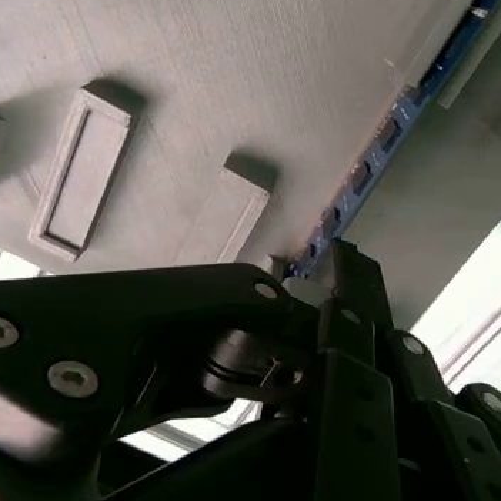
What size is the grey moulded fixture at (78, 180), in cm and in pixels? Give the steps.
True size: about 5.9 cm
Edge pixels: (51, 251), (115, 84)
Size in the image = sqrt((115 - 51)^2 + (251 - 84)^2) = 179 px
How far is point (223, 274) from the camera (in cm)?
11.3
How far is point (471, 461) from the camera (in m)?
0.09
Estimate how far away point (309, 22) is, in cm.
16.3
